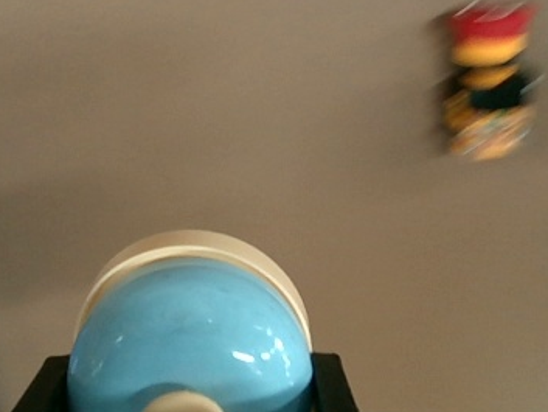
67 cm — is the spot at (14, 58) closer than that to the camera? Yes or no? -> Yes
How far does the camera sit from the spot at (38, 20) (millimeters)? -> 287 mm
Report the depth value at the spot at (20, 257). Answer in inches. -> 13.1 in
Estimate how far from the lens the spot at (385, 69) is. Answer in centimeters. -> 33.0 cm
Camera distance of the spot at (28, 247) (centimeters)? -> 33.2 cm
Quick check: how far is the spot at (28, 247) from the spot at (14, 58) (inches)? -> 4.2 in
